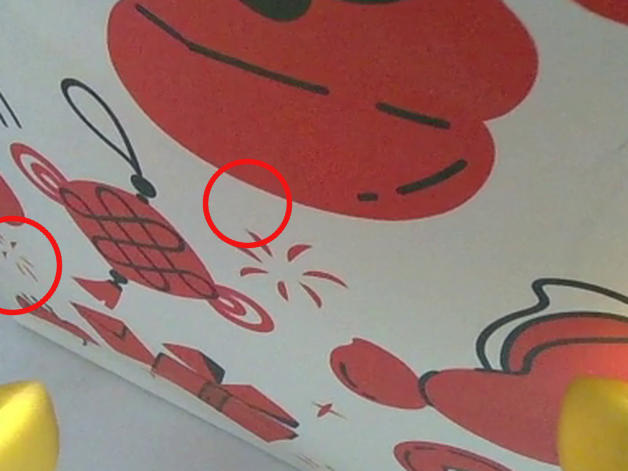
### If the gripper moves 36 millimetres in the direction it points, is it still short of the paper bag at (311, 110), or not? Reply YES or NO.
NO

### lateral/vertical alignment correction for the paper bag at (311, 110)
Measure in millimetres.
Right 1 millimetre, up 41 millimetres

